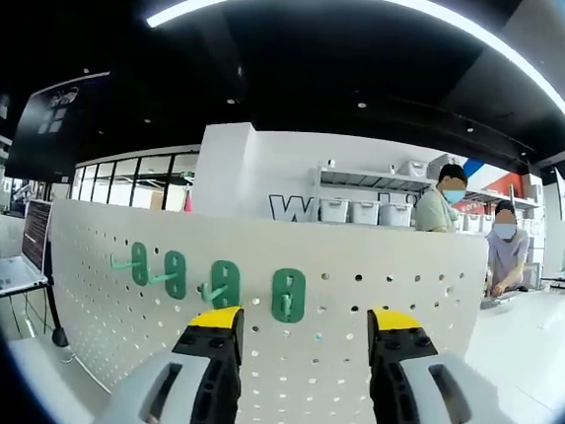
Q1. what depth is the pegboard located at x=388, y=296 at
A1. approx. 0.14 m

Q2. Could you work out the distance between pixel x=231, y=57 and the pegboard located at x=388, y=296?
A2. approx. 2.51 m

Q3. Tell me which of pixel x=178, y=303 and pixel x=381, y=213 sits nearer to the lens.
A3. pixel x=178, y=303

Q4. Can you tell how far pixel x=321, y=212 is from the camera?
A4. approx. 2.07 m

Q5. What's the distance to pixel x=231, y=57 from the camera position?
A5. approx. 1.80 m

Q6. Work out how far pixel x=274, y=199 is from the camera's viewpoint.
A6. approx. 2.74 m

